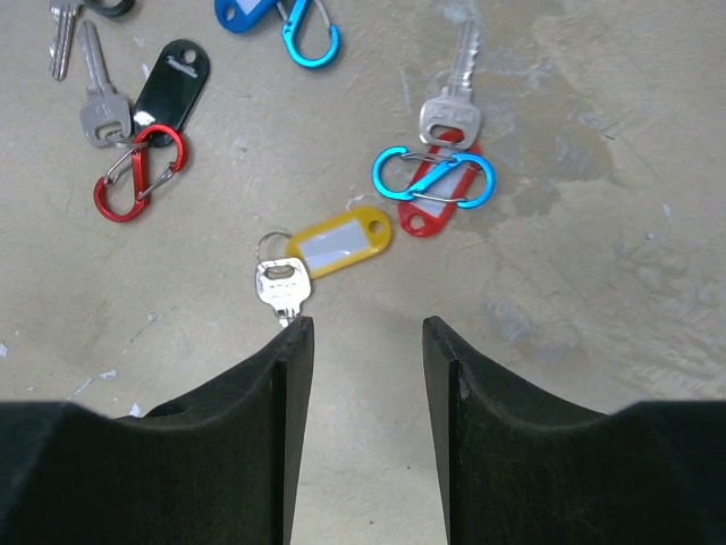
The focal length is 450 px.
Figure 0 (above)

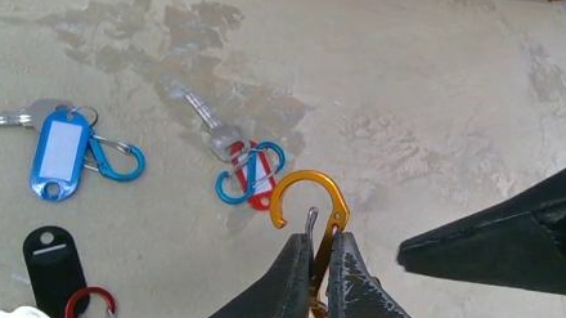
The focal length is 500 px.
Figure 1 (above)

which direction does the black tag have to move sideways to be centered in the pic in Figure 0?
right
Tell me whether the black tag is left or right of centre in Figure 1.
left
